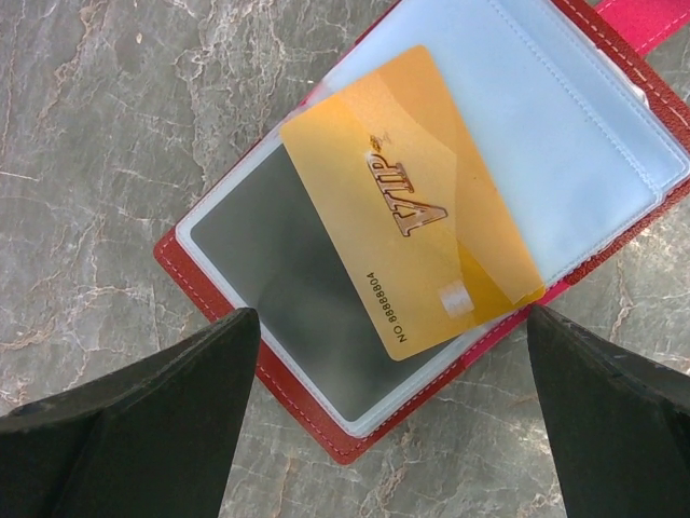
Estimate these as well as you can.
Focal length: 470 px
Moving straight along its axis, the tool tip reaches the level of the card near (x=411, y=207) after 1 inch.
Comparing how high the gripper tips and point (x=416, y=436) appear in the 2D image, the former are higher.
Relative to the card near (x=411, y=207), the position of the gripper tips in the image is lower.
